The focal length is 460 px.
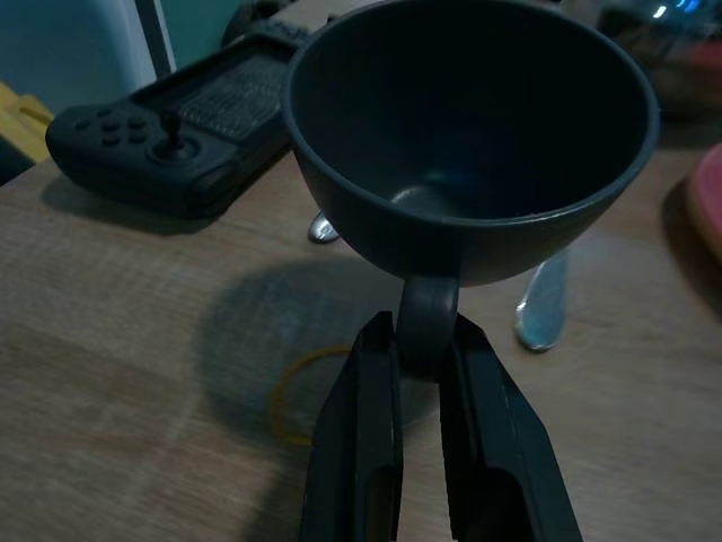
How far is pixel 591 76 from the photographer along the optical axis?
0.400 feet

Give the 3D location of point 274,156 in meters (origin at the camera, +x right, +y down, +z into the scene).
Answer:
(-0.050, -0.062, 0.260)

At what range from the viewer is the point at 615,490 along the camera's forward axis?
5.90 inches

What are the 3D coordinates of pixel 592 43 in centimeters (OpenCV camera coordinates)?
(6.2, -5.9, 12.0)

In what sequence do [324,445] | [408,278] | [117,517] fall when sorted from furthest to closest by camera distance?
1. [117,517]
2. [408,278]
3. [324,445]

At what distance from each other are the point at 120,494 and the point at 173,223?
0.398 feet

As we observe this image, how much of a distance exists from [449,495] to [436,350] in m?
0.025

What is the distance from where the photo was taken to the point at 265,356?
17.5cm

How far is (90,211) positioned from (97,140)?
0.116ft

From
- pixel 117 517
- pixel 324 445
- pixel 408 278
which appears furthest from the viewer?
pixel 117 517

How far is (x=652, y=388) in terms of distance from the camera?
177 millimetres

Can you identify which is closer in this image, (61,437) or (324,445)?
(324,445)

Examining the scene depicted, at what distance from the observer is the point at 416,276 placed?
0.318 feet

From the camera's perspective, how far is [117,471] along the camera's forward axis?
0.469 feet

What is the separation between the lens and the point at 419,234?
0.086m

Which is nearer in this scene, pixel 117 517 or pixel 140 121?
pixel 117 517

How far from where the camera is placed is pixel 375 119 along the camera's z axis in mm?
146

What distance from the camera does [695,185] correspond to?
233 millimetres

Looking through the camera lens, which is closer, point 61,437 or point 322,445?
point 322,445

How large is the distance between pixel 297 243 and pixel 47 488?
12.8 centimetres

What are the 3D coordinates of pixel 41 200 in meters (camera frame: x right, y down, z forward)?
(-0.159, -0.032, 0.223)

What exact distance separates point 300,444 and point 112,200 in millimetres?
156

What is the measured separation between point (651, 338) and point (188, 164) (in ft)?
0.712
